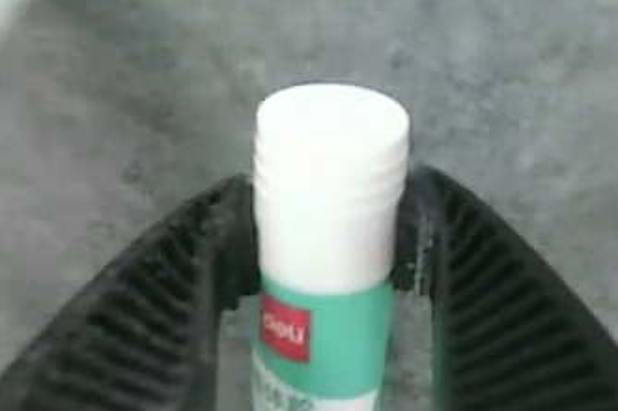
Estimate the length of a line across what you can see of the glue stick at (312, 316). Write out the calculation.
True size ≈ 1.9 cm
Edge pixels: (259, 316), (388, 318)
Apparent size = √((388 − 259)² + (318 − 316)²) = 129 px
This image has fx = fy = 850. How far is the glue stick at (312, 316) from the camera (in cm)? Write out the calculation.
Depth = focal length × true size ÷ apparent size = 850 × 1.9 ÷ 129 = 12.5 cm
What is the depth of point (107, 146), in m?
0.14
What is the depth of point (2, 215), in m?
0.14
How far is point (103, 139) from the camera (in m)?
0.14
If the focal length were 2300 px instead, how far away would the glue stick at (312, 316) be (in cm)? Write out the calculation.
Depth = focal length × true size ÷ apparent size = 2300 × 1.9 ÷ 129 = 33.9 cm
